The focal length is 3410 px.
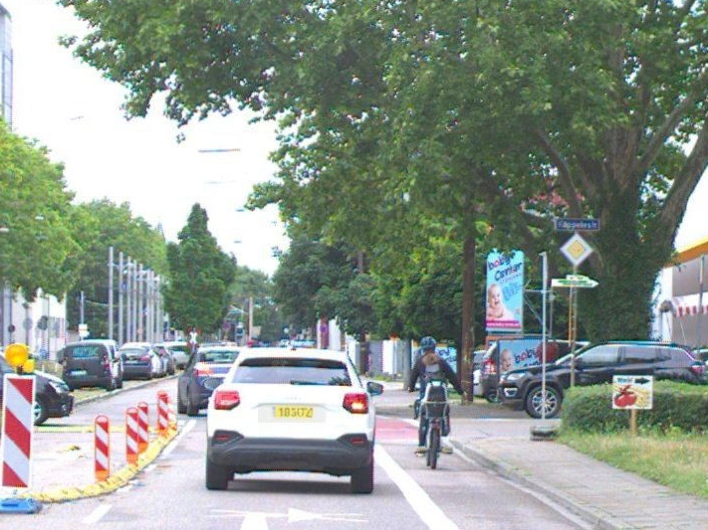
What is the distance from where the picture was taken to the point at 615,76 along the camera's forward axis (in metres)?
68.4

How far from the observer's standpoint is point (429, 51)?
226 ft

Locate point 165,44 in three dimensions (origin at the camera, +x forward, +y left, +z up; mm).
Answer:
(75533, 4147, 4839)

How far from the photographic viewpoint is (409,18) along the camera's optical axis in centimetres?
6906

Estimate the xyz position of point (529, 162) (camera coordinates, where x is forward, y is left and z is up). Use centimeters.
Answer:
(7340, -378, 219)

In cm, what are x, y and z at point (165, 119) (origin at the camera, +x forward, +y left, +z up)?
(7605, 419, 321)

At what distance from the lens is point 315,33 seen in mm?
75505

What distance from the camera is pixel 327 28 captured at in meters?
71.7

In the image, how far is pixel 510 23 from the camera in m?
69.1

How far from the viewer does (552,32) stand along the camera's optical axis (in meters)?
67.9

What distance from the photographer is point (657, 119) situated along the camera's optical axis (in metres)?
76.8

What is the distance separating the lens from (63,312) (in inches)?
1240
